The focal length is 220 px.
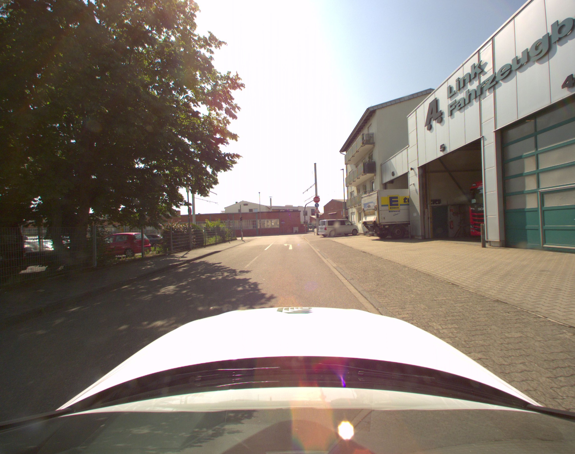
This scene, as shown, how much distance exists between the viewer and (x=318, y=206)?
2933 cm

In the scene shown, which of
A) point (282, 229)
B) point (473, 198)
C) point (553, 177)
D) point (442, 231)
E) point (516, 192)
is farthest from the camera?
point (282, 229)

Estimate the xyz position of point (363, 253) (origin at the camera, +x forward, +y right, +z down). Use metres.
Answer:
(10.16, 3.42, 1.30)

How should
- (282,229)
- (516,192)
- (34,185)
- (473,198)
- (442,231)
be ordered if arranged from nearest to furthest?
1. (34,185)
2. (516,192)
3. (473,198)
4. (442,231)
5. (282,229)

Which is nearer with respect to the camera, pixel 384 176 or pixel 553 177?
pixel 553 177

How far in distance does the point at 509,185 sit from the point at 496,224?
1589mm

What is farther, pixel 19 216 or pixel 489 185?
pixel 489 185

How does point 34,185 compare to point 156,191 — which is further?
point 156,191

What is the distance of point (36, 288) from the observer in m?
5.70

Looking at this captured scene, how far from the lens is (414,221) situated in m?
15.0

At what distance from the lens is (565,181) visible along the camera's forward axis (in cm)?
682

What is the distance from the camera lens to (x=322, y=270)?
24.0ft

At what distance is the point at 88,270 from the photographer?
745cm

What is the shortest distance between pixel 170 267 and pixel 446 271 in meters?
9.67

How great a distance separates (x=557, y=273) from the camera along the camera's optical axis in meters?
4.82

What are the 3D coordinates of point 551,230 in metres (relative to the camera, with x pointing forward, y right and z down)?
(7.24, 8.74, 0.17)

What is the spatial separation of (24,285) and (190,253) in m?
7.37

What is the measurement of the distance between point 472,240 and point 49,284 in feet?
58.3

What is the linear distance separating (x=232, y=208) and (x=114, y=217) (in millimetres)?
55509

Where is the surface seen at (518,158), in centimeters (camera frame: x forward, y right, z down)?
(818, 863, -254)

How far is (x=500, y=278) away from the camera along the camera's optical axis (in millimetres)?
4818

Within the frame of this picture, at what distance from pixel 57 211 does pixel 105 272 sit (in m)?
3.62

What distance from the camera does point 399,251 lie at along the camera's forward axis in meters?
9.62
